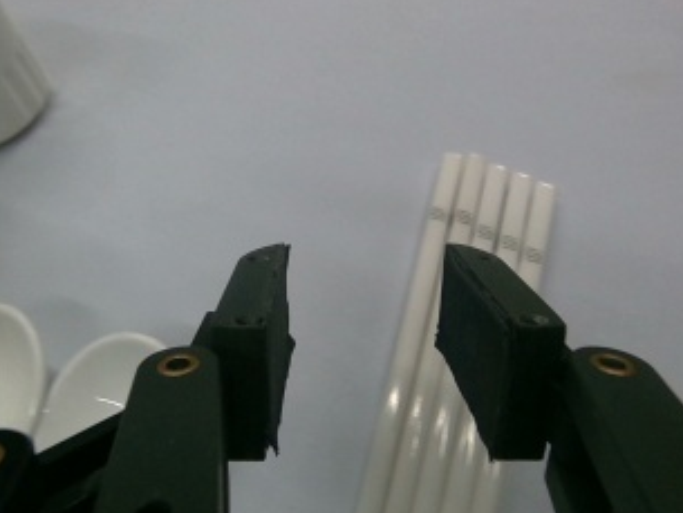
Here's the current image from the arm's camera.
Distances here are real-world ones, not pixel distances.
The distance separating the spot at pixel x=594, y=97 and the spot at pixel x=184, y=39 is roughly 19.1 cm.
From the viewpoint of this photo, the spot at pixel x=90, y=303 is 16.1 cm away.
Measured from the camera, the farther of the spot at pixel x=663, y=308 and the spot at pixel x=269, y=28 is the spot at pixel x=269, y=28.
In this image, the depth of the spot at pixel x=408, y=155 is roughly 18.9 cm.
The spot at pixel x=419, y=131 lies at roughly 19.5 cm from the camera.
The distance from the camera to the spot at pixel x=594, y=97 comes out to 20.0 cm.
